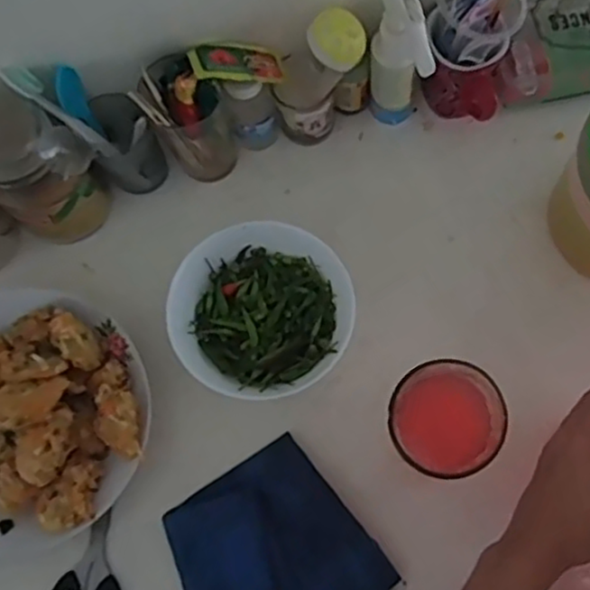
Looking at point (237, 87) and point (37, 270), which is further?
point (37, 270)

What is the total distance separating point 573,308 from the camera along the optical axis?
59.8 cm

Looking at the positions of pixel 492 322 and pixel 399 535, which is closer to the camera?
pixel 399 535

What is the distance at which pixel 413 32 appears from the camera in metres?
0.525

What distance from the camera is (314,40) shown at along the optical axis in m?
0.544

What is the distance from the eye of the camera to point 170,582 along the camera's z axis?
1.796ft

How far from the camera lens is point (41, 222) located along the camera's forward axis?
23.83 inches

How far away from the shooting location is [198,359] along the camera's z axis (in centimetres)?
57.0

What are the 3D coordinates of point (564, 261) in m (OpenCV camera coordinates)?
(0.243, -0.031, 0.608)

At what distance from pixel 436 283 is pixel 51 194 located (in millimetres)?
325

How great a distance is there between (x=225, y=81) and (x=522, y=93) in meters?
0.270

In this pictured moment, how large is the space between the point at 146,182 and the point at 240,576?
33.5 cm

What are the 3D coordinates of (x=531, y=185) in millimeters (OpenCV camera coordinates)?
(221, -102, 637)

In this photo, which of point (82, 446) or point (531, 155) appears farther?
point (531, 155)

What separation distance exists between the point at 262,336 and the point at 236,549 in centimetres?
16.8

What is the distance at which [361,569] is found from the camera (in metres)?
0.536

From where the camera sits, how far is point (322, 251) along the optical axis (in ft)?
1.890

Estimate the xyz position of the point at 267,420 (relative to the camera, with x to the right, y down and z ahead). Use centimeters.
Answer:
(-2.0, 10.4, 57.7)

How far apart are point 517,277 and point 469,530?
230 millimetres

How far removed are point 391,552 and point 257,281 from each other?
0.246m

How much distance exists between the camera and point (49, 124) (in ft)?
1.807
